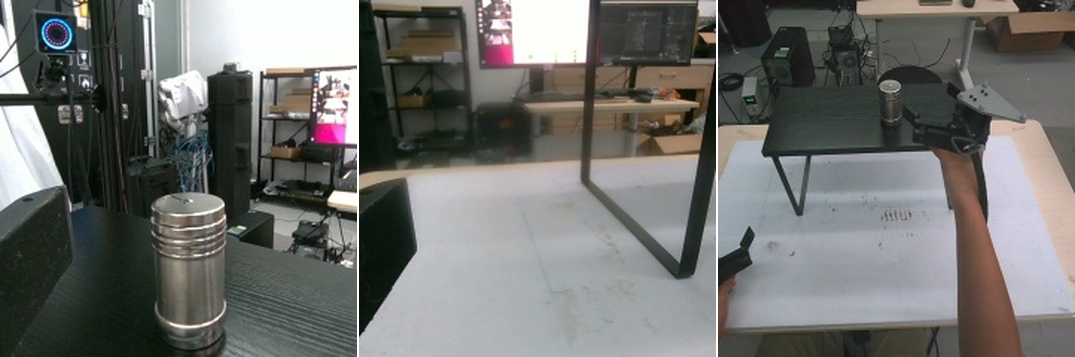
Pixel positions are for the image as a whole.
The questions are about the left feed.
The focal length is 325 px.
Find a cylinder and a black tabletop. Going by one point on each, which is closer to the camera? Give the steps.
Cylinder: pixel (188, 271), depth ≈ 16.6 cm
Black tabletop: pixel (314, 305), depth ≈ 21.7 cm
Depths: 16.6 < 21.7
Closer: cylinder
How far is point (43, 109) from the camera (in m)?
1.877
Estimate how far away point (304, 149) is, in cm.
300.2
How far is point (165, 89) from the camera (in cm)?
277.7
